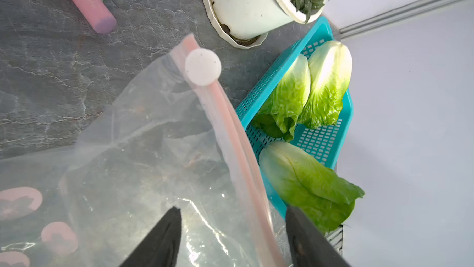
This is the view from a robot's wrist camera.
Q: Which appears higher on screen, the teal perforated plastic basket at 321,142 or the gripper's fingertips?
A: the teal perforated plastic basket at 321,142
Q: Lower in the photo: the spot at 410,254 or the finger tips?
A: the spot at 410,254
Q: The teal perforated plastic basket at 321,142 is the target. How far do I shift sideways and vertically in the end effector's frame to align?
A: 230 millimetres right, 165 millimetres down
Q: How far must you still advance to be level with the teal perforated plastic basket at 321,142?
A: 308 millimetres
